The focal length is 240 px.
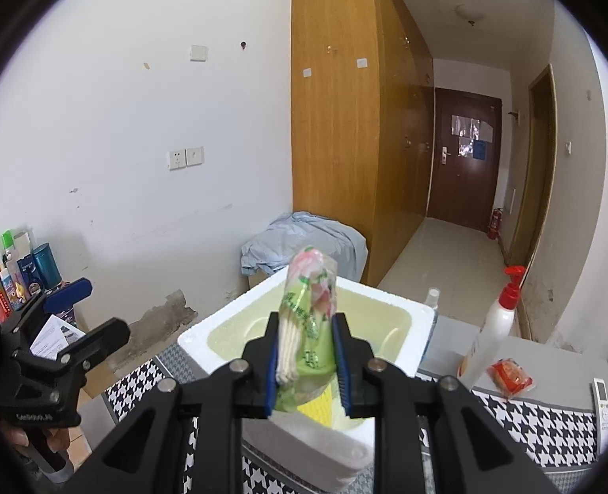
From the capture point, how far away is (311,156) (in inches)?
57.19

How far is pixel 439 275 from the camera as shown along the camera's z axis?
6.388ft

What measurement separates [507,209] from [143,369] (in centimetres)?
364.3

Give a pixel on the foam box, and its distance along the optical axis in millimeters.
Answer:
(212, 332), 193 millimeters

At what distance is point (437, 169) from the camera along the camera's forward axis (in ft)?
10.138

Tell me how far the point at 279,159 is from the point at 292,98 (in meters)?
0.428

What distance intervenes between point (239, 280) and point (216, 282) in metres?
0.172

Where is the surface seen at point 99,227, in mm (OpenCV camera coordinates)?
(-802, -85, 696)

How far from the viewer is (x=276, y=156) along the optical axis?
1.420 meters

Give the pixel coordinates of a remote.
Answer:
(604, 399)

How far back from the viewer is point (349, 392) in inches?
2.54

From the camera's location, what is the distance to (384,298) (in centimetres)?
23.4

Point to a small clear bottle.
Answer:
[432,298]

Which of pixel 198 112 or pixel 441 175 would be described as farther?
pixel 441 175

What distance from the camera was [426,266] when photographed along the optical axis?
2.084m

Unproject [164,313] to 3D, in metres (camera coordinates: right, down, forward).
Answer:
(-0.695, 0.321, 1.027)

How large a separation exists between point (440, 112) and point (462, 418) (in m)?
3.875

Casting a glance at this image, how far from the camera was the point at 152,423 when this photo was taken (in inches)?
1.84

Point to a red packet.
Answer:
[511, 377]

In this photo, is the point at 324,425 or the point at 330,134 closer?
the point at 324,425

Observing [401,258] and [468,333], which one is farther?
[401,258]
